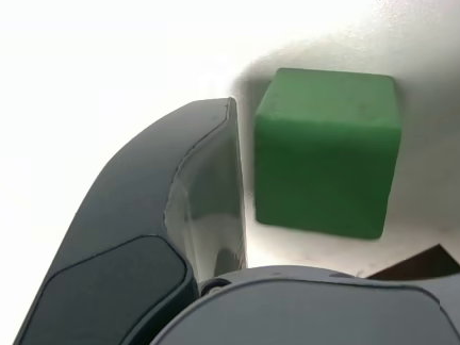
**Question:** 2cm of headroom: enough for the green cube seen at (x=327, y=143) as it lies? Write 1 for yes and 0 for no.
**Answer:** 0

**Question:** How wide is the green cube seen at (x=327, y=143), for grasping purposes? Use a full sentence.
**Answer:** The breadth of the green cube seen at (x=327, y=143) is about 3.8cm.

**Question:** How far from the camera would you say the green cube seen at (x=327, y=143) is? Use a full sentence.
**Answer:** The z-distance from the camera to the green cube seen at (x=327, y=143) is 11.2cm.

